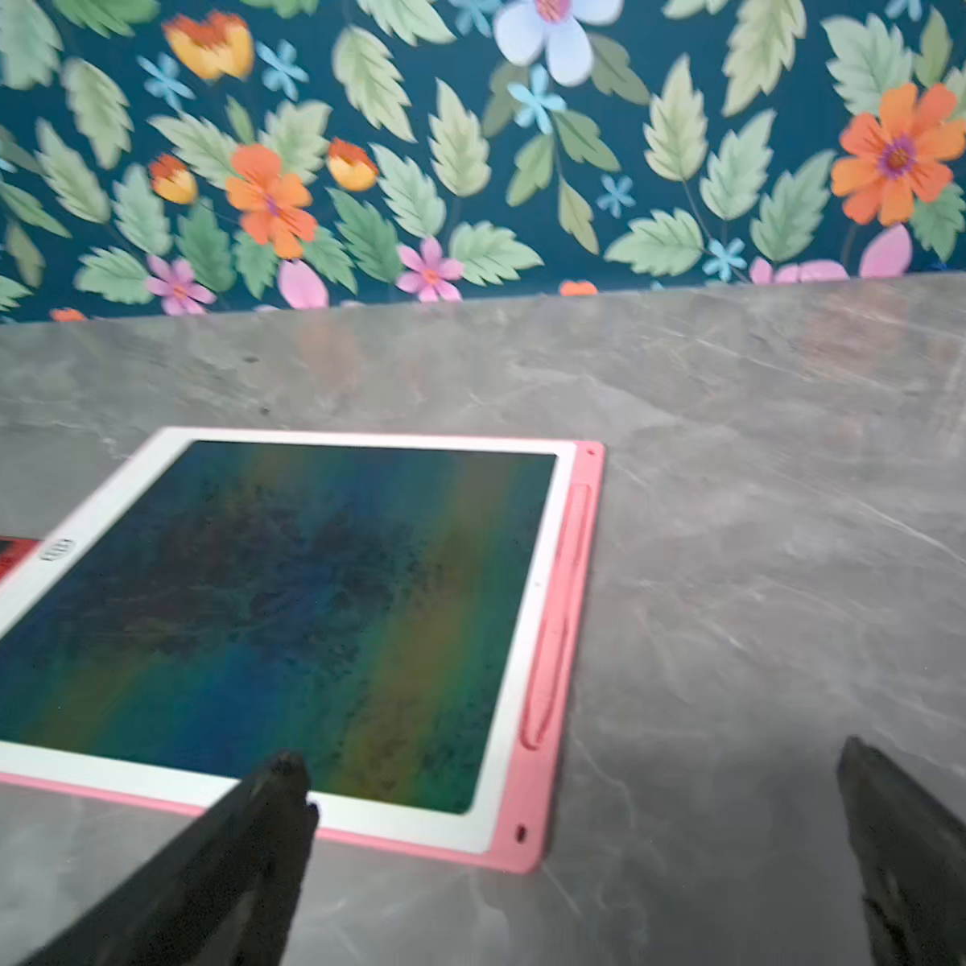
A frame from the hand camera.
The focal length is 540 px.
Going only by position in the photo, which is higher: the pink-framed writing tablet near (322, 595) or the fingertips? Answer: the pink-framed writing tablet near (322, 595)
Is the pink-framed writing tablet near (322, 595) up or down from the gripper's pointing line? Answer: down
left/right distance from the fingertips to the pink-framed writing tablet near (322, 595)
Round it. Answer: 10 centimetres left
